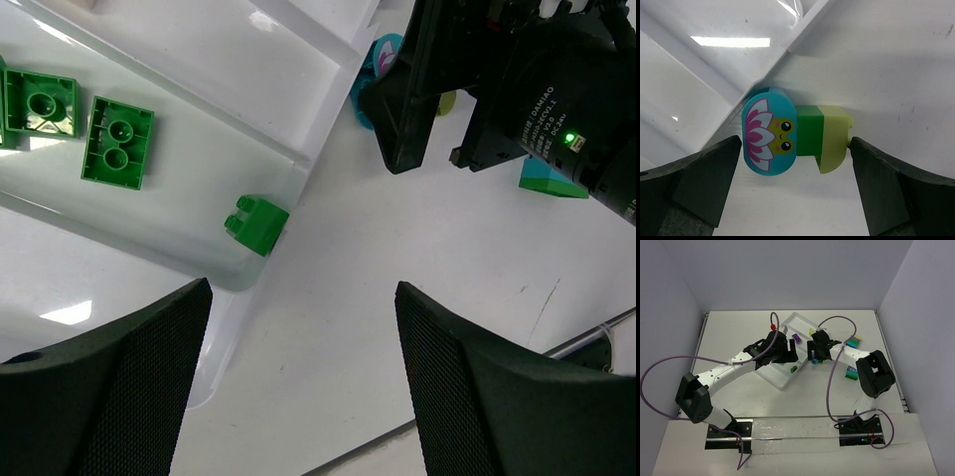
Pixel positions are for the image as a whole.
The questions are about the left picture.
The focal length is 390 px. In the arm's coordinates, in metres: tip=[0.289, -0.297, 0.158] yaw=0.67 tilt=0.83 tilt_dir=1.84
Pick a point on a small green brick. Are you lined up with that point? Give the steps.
Small green brick: at (256, 222)
Going straight down, the gripper lands at: (240, 246)
Error right in the picture ≈ 0.010 m
Error up in the picture ≈ 0.015 m
Picture right, in the arm's axes = (cos(yaw), sin(yaw)) = (cos(0.67), sin(0.67)) = (0.784, 0.621)
Picture up, in the arm's axes = (-sin(yaw), cos(yaw)) = (-0.621, 0.784)
Move = error right × picture right + error up × picture up = 0.010 × (0.784, 0.621) + 0.015 × (-0.621, 0.784) = (-0.001, 0.018) m
Goal = tip + move = (0.289, -0.297) + (-0.001, 0.018) = (0.288, -0.279) m
Length of the move = √((-0.001)² + 0.018²) = 0.018 m
Lined up (within 0.02 m)? 0.018 < 0.02, so yes
